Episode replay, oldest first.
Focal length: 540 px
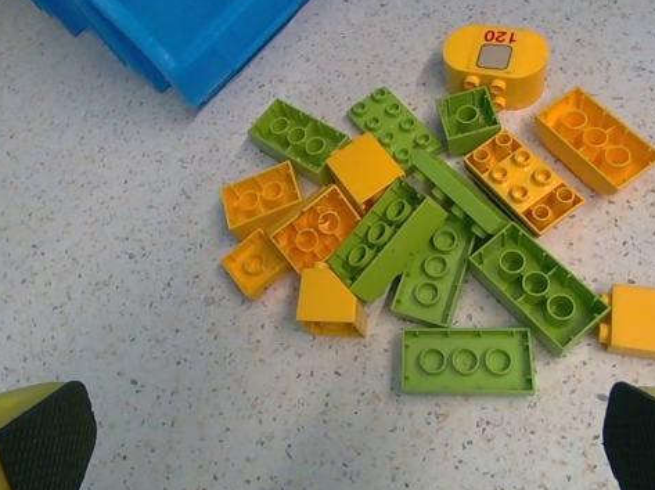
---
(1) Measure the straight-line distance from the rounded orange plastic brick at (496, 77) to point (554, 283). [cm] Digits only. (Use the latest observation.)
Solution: 12.6
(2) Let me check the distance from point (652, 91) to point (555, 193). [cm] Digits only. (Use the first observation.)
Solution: 10.5
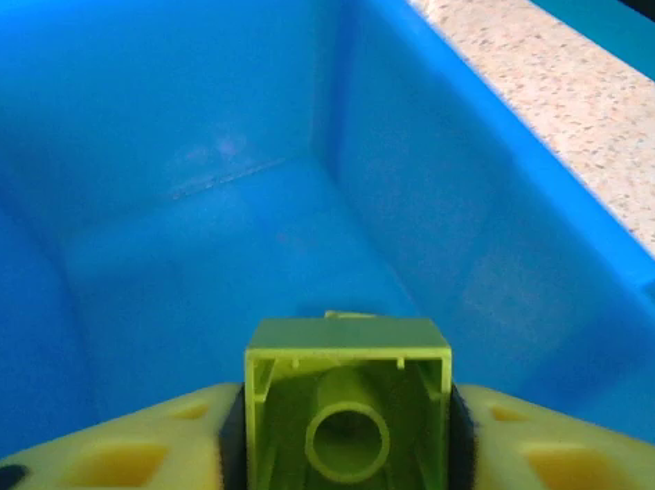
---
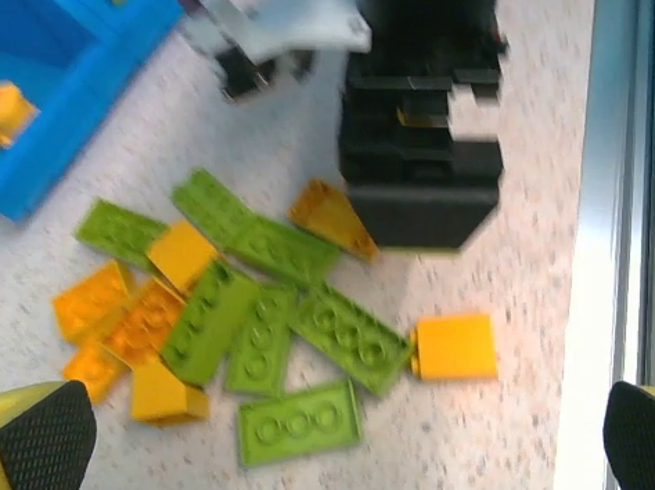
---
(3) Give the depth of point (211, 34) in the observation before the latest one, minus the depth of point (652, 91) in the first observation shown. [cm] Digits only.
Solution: -11.7
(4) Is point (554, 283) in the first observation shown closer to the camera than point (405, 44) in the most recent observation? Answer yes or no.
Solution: no
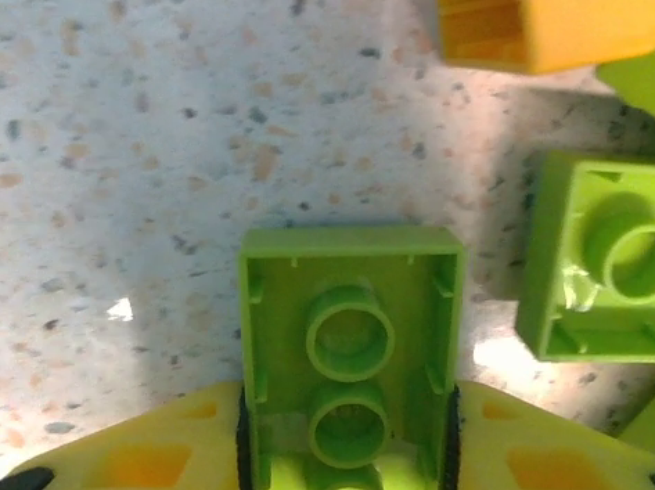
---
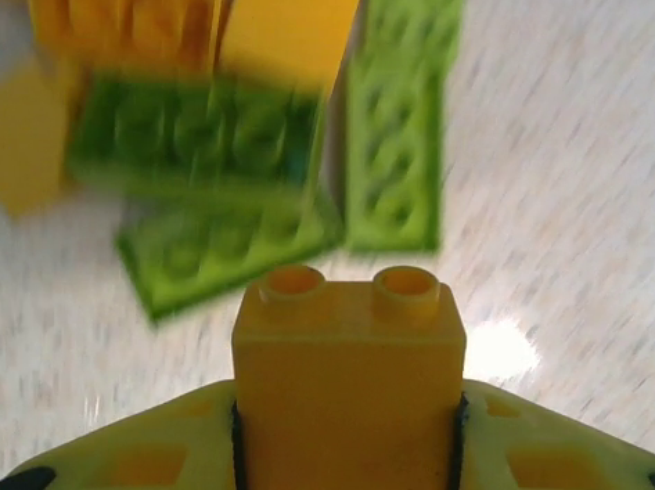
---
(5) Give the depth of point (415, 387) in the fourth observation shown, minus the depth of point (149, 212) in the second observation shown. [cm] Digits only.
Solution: -15.9
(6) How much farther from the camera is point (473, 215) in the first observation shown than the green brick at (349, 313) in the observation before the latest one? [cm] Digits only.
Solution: 19.7
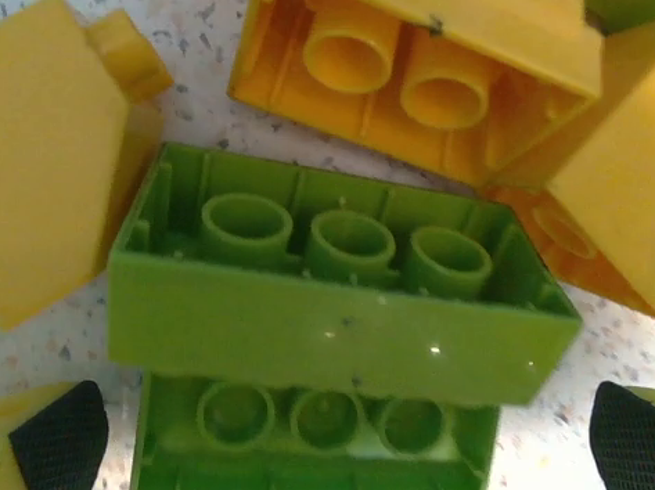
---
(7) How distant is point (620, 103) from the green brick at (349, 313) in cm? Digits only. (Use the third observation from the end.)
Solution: 5.5
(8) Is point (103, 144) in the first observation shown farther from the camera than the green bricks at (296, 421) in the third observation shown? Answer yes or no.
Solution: yes
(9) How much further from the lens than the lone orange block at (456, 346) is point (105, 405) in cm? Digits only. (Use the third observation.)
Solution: 5.2
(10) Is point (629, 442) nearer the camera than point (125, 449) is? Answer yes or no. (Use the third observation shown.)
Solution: yes
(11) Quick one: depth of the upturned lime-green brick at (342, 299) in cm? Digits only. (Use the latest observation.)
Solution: 7.1
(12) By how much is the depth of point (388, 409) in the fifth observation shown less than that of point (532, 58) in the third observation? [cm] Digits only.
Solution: 28.5
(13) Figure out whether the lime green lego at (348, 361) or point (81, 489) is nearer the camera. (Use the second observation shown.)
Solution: point (81, 489)
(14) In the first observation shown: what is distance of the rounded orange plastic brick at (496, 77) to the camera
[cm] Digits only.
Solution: 31.2
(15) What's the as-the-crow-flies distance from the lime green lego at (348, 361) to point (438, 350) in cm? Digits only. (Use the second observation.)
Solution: 1.7
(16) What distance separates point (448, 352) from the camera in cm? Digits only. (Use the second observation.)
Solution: 8.5
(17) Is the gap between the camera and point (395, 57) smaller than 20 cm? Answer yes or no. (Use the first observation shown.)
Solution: no
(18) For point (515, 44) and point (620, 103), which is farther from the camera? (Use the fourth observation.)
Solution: point (620, 103)
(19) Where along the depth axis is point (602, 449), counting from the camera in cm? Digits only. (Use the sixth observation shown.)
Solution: 9.1
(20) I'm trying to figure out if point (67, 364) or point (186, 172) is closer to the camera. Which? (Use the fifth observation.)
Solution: point (186, 172)
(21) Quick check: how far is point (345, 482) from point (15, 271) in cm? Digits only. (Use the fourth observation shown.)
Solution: 6.2
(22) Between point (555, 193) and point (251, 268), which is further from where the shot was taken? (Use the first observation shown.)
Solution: point (251, 268)
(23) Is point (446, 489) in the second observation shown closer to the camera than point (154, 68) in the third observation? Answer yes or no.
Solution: yes
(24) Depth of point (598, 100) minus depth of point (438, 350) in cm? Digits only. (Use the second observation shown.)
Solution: 22.3
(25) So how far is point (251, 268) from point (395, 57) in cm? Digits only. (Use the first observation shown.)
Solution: 18.2
